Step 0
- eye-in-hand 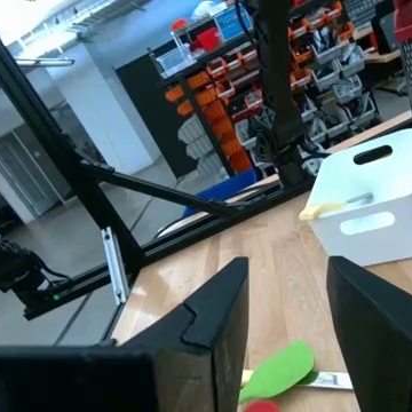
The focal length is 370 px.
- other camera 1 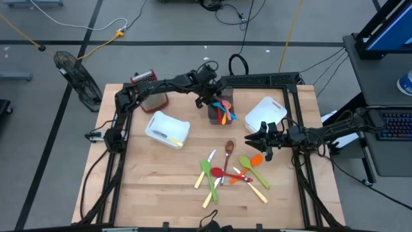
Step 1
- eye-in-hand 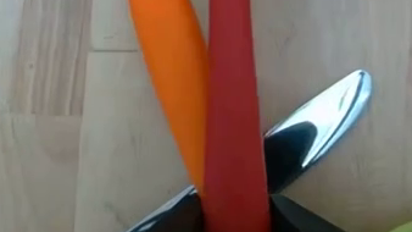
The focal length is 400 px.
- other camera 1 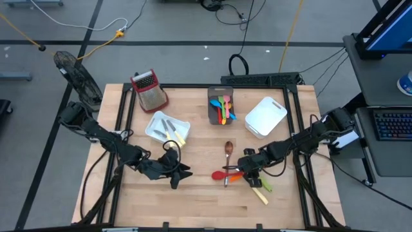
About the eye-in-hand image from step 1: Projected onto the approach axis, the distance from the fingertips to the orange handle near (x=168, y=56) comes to 1.2 centimeters.
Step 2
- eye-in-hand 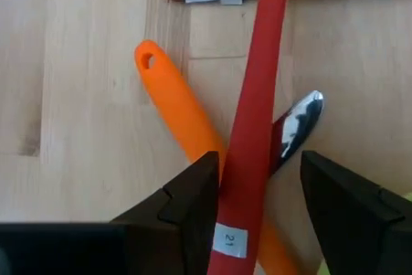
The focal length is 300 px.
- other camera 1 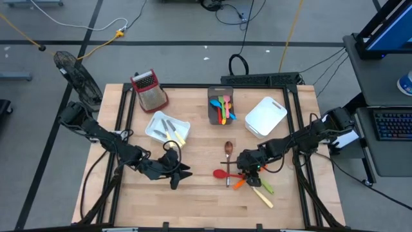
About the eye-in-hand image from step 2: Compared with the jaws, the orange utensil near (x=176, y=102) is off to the left.
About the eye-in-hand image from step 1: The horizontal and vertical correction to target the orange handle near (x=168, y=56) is 1.7 centimeters left and 4.0 centimeters up.
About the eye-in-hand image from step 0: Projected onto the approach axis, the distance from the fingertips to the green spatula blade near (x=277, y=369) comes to 18.1 centimeters.
